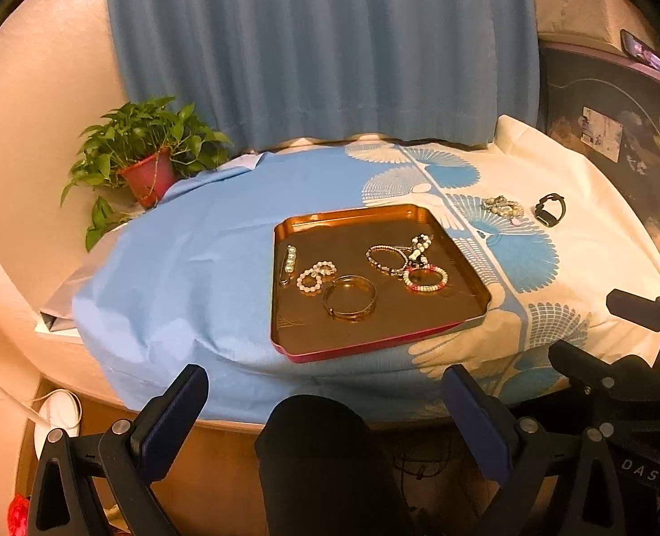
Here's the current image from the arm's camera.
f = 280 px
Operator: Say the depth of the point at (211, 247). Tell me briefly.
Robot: Roughly 445 millimeters from the viewpoint.
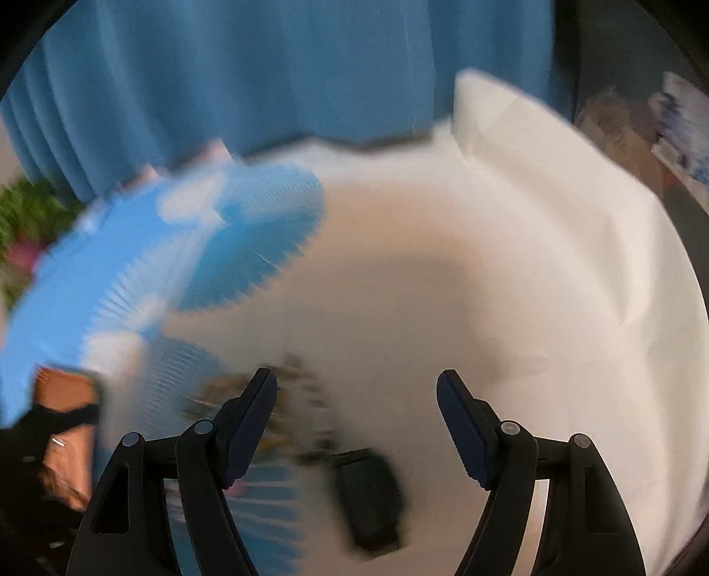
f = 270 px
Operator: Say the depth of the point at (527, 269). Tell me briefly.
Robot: Roughly 211 millimeters from the viewpoint.
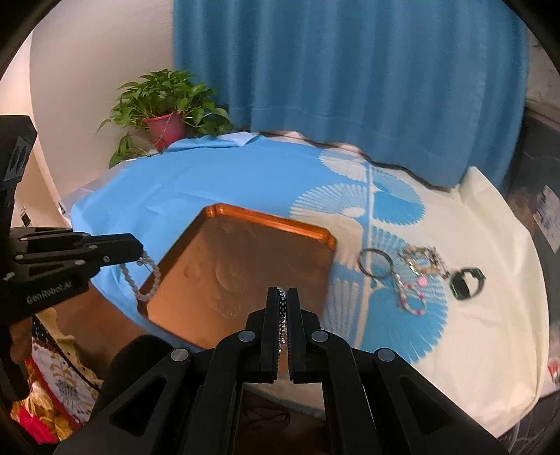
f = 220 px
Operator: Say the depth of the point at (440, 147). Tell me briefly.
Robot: Roughly 456 millimeters from the viewpoint.
